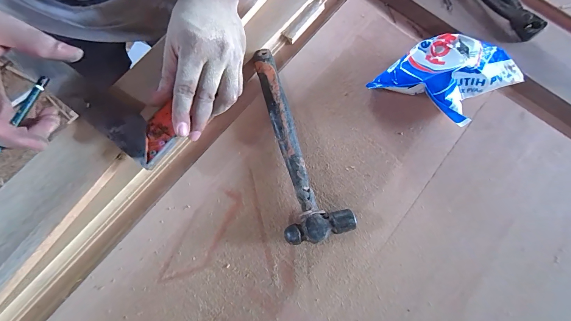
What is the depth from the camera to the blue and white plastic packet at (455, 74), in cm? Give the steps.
Opposite edges: (366, 86), (523, 79)
True span across the line of sight ~ 19.5 cm
Span in the image = sqrt((523 - 366)**2 + (86 - 79)**2) = 157 px
Focal length ~ 280 px
Distance = focal length * true span / span in the image = 280 * 19.5 / 157 = 34.8 cm
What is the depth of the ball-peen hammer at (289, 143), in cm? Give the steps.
Opposite edges: (265, 48), (300, 244)
True span across the line of sight ~ 23.8 cm
Span in the image = sqrt((300 - 265)**2 + (244 - 48)**2) = 199 px
Distance = focal length * true span / span in the image = 280 * 23.8 / 199 = 33.5 cm
